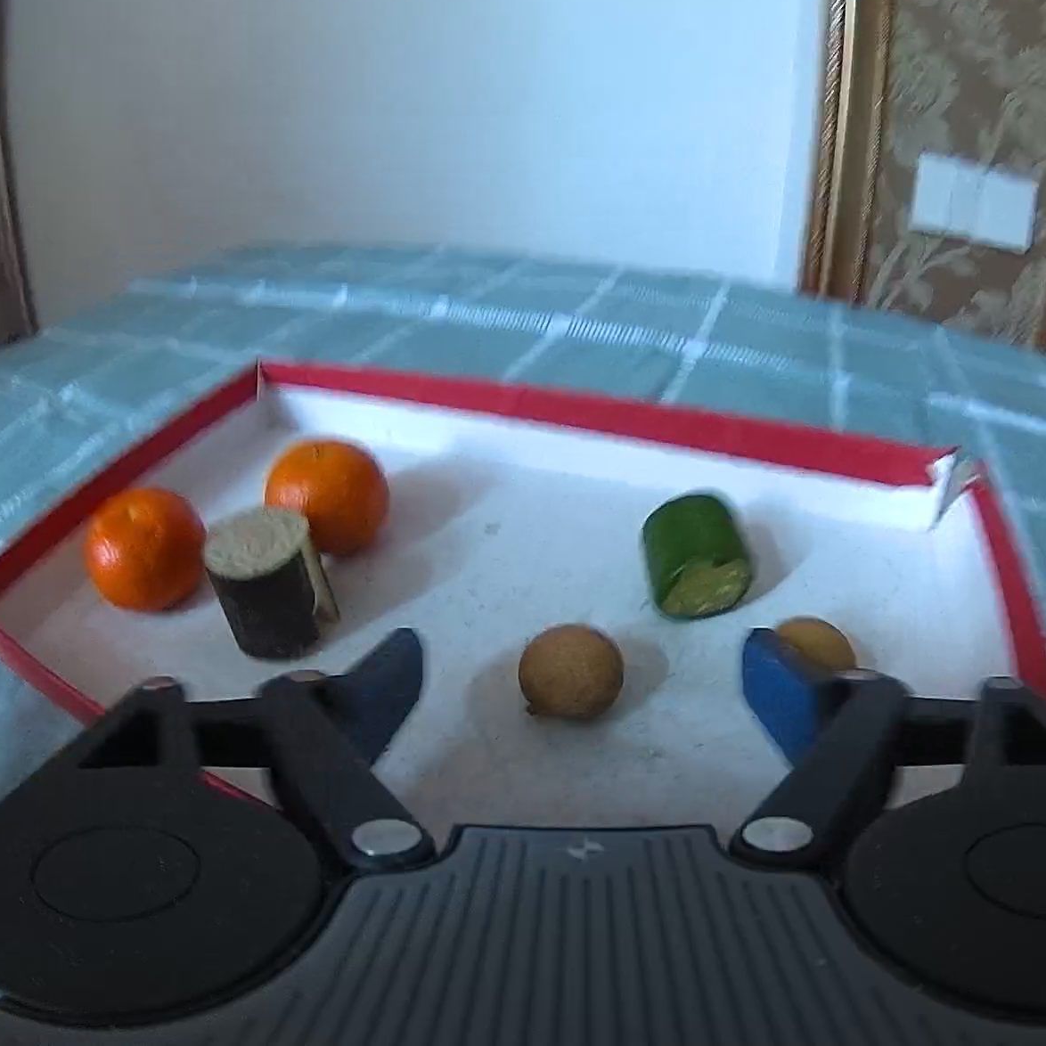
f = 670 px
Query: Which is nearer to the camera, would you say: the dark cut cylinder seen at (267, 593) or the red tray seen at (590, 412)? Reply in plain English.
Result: Of the dark cut cylinder seen at (267, 593) and the red tray seen at (590, 412), the shallower in depth is the dark cut cylinder.
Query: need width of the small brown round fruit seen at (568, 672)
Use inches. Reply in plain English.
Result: The real width of the small brown round fruit seen at (568, 672) is roughly 1.1 inches.
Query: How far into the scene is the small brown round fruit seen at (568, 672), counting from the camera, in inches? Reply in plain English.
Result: The small brown round fruit seen at (568, 672) is at a depth of 6.4 inches.
